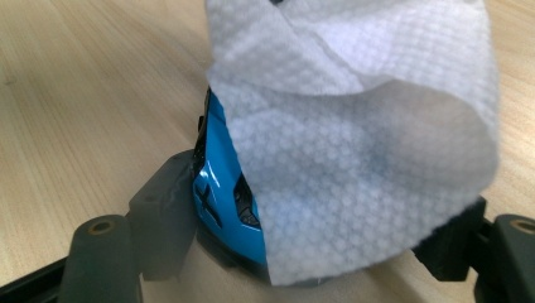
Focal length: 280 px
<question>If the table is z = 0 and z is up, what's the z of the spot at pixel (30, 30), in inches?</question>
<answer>It's 0.0 inches up.</answer>
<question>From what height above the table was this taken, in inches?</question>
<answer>It's 4.0 inches up.</answer>
